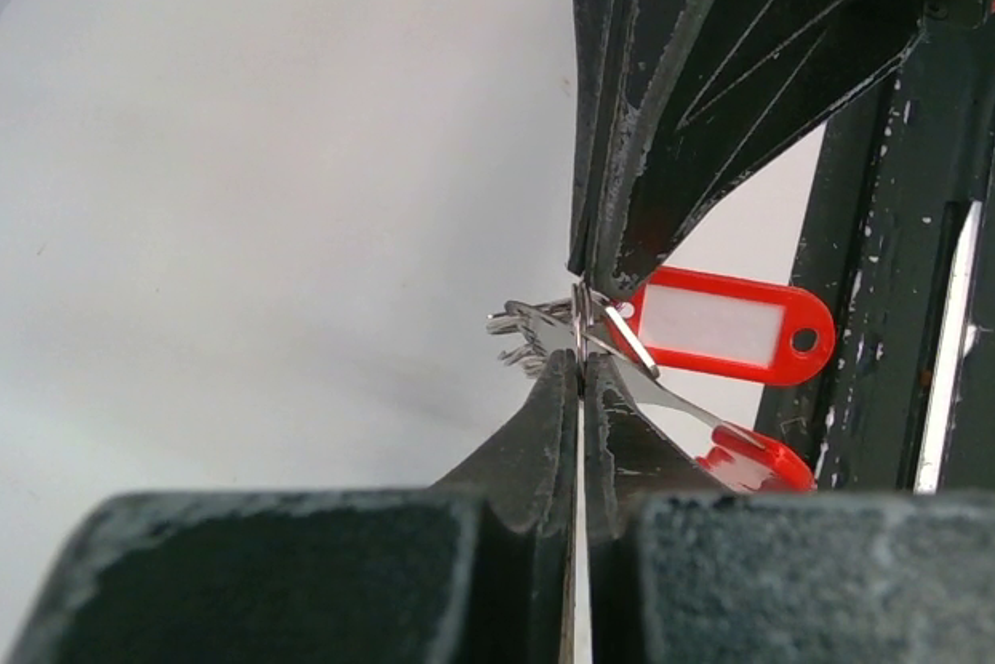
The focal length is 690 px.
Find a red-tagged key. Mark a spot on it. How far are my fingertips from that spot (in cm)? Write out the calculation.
Where the fingertips would meet: at (583, 364), depth ~ 14.9 cm
Red-tagged key: at (725, 327), depth ~ 15.1 cm
Forward = object depth - fingertip depth = 15.1 - 14.9 = 0.2 cm
Right of the fingertips ~ 3.1 cm
Down from the fingertips ~ -0.8 cm
Distance = sqrt(forward**2 + right**2 + down**2) = sqrt(0.2**2 + 3.1**2 + (-0.8)**2) = 3.2 cm
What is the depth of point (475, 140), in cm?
46.8
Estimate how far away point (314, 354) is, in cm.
43.8
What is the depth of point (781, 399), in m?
0.38
